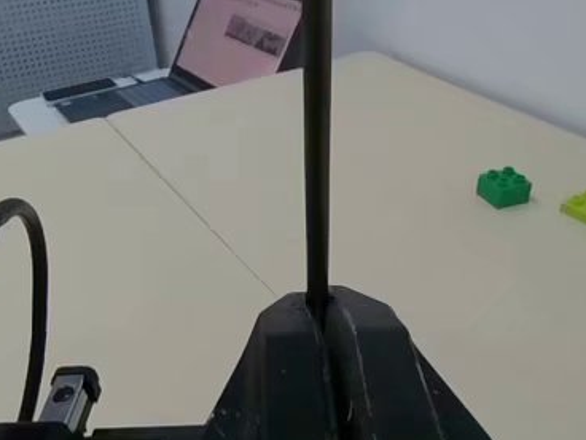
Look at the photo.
Query: Report the depth value at the spot at pixel (308, 330). Give it in cm.
Result: 8 cm
Query: How far into the scene is the spot at pixel (99, 98), counting from the camera (cm)?
Result: 111 cm
Query: How far is the spot at pixel (129, 163) away from the spot at pixel (99, 98) (cm)?
Result: 53 cm
Query: From where this photo was taken, how far away is the spot at pixel (289, 408) (cm)?
Result: 6 cm
